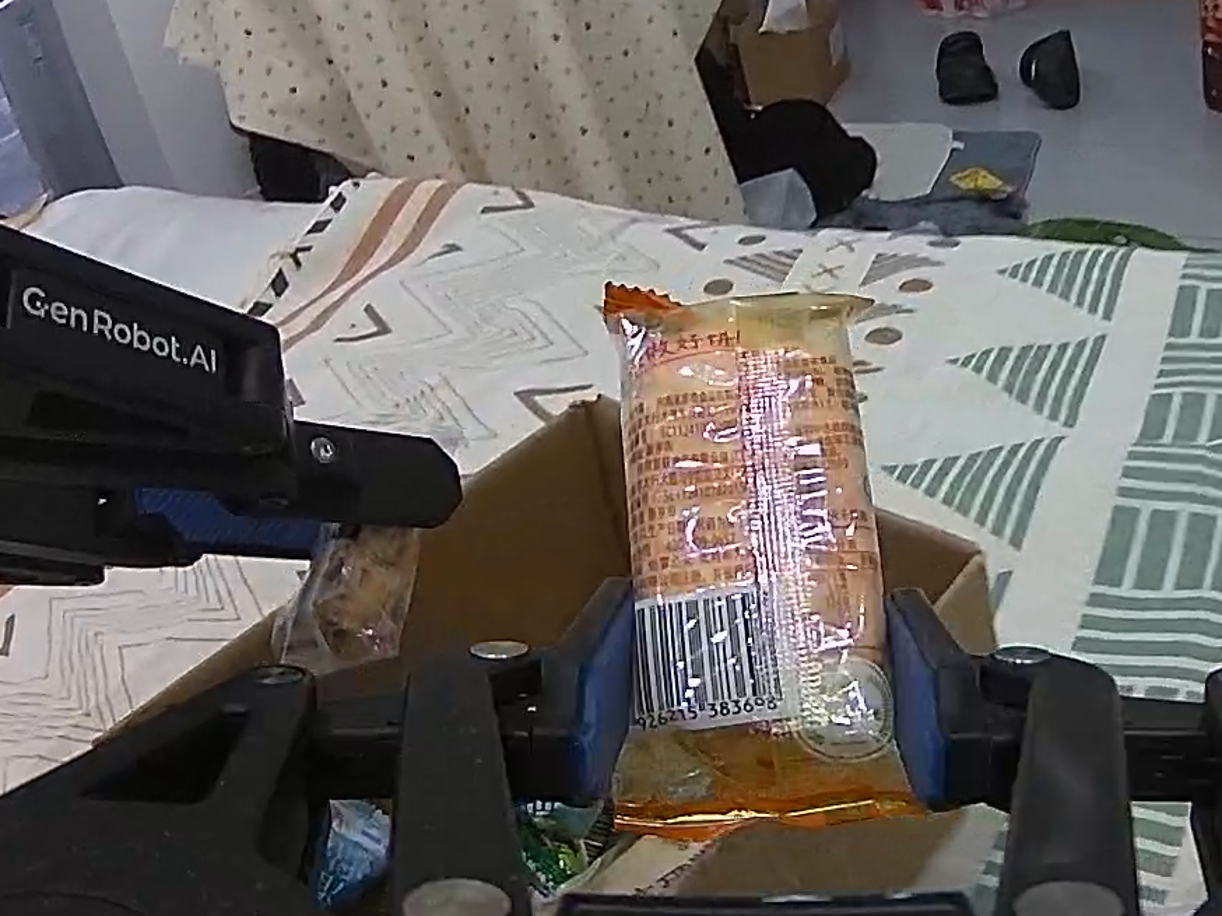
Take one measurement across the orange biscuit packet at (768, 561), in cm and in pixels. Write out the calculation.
True span: about 3.3 cm
Endpoints: (631, 563), (881, 560)
Apparent span = sqrt((881 - 631)^2 + (563 - 560)^2) = 250 px
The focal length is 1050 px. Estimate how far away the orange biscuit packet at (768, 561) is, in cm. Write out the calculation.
Distance = focal length * true span / apparent span = 1050 * 3.3 / 250 = 13.9 cm
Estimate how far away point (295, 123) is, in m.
0.905
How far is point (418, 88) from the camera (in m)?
0.867
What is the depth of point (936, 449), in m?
0.441
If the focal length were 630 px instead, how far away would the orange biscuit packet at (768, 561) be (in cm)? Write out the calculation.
Distance = focal length * true span / apparent span = 630 * 3.3 / 250 = 8.3 cm
